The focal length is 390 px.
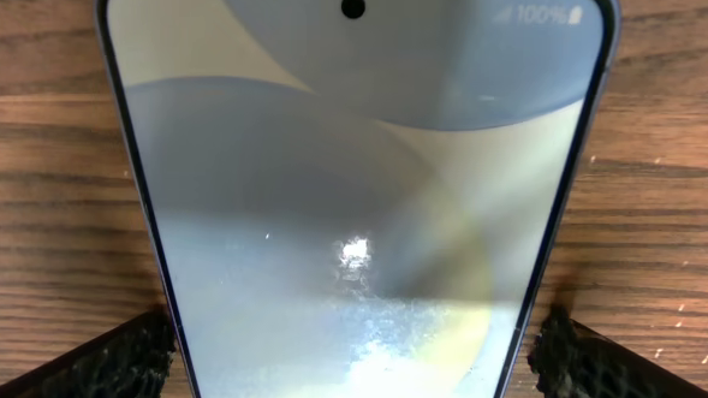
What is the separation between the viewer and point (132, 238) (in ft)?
0.28

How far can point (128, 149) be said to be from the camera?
7.4cm

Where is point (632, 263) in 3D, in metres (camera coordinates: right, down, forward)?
(0.061, 0.014, 0.084)

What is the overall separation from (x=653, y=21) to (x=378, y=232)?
0.06m

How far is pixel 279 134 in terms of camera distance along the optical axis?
0.224 ft

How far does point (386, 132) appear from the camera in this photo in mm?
66

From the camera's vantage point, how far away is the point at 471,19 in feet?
0.20

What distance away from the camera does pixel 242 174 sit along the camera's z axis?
7.4 cm

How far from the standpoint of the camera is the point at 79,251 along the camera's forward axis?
86 mm

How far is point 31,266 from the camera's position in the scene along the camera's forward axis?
89 millimetres

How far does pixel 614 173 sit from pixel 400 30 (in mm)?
50

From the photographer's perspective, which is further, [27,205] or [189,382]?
[189,382]

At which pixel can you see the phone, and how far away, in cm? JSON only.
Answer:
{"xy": [349, 160], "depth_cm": 6.9}

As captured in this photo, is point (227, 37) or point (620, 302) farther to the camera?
point (620, 302)

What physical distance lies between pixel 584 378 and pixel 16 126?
12.2cm

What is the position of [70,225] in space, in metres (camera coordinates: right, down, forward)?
(-0.060, 0.006, 0.083)

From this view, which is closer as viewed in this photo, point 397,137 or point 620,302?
point 397,137
